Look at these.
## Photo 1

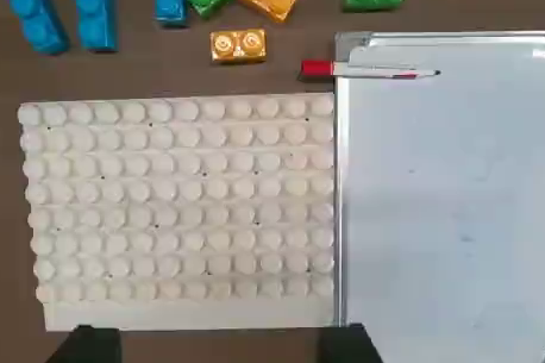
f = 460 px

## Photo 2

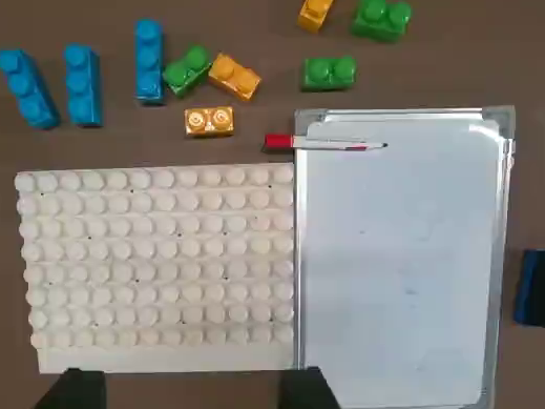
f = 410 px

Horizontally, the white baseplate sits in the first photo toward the left.
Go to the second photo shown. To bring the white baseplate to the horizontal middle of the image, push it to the right.
